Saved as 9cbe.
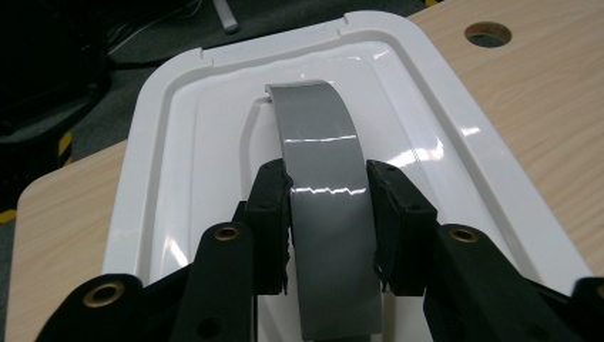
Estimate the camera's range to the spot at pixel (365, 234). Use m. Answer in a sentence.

The depth at the spot at pixel (365, 234) is 0.093 metres.

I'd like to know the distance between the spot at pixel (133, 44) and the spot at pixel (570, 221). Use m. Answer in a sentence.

Taking depth into account, the spot at pixel (133, 44) and the spot at pixel (570, 221) are 1.869 metres apart.

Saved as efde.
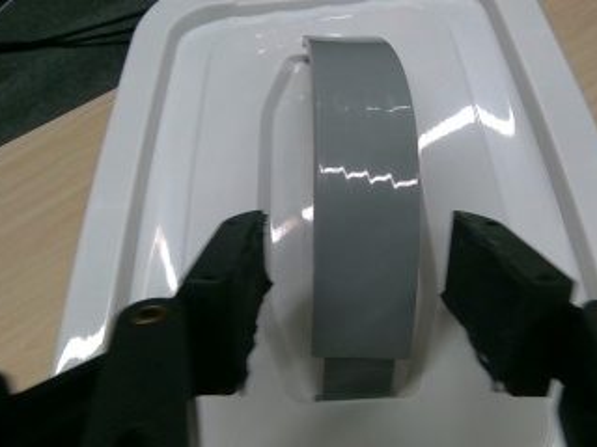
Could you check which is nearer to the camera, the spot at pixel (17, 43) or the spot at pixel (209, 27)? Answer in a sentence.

Between the spot at pixel (17, 43) and the spot at pixel (209, 27), the one closer to the camera is the spot at pixel (209, 27).

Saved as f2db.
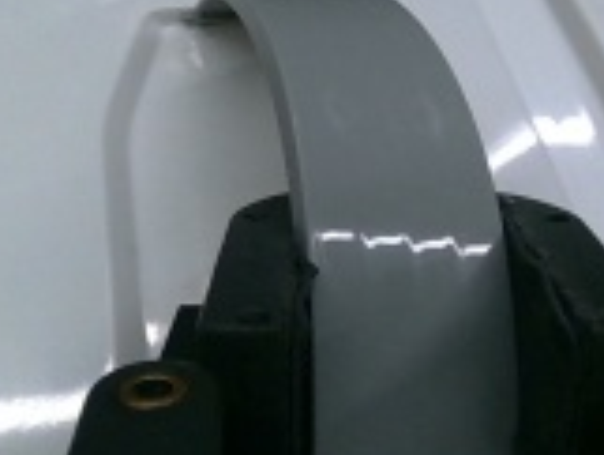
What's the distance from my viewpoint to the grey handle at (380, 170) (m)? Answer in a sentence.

Measured from the camera, the grey handle at (380, 170) is 0.106 metres away.

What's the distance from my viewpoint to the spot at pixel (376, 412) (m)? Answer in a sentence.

The spot at pixel (376, 412) is at a depth of 0.090 metres.

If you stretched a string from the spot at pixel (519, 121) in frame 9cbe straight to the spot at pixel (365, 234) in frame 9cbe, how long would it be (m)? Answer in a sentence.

Measured point to point, the spot at pixel (519, 121) in frame 9cbe and the spot at pixel (365, 234) in frame 9cbe are 0.276 metres apart.

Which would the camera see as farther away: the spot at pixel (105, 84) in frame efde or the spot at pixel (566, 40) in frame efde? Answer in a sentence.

Of the two, the spot at pixel (105, 84) in frame efde and the spot at pixel (566, 40) in frame efde, the farther is the spot at pixel (105, 84) in frame efde.

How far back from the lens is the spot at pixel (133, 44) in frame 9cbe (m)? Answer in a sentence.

From where the picture was taken, the spot at pixel (133, 44) in frame 9cbe is about 1.592 metres away.

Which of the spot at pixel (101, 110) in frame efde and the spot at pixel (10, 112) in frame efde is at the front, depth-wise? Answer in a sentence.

Between the spot at pixel (101, 110) in frame efde and the spot at pixel (10, 112) in frame efde, the one closer to the camera is the spot at pixel (101, 110) in frame efde.

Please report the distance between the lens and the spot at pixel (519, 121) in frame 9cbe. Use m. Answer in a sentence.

Measured from the camera, the spot at pixel (519, 121) in frame 9cbe is 0.287 metres away.

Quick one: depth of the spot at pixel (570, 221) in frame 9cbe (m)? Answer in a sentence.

The depth at the spot at pixel (570, 221) in frame 9cbe is 0.234 metres.

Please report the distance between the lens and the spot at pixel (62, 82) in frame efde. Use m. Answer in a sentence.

The camera is separated from the spot at pixel (62, 82) in frame efde by 1.306 metres.

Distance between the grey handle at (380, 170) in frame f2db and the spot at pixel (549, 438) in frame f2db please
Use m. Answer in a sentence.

The distance separating the grey handle at (380, 170) in frame f2db and the spot at pixel (549, 438) in frame f2db is roughly 0.040 metres.

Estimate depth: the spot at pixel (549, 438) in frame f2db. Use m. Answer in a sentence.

The depth of the spot at pixel (549, 438) in frame f2db is 0.082 metres.

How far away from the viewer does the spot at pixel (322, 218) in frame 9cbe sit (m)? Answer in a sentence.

The distance from the camera to the spot at pixel (322, 218) in frame 9cbe is 0.094 metres.

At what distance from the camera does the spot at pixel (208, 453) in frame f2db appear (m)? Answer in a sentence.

In camera coordinates, the spot at pixel (208, 453) in frame f2db has a depth of 0.064 metres.

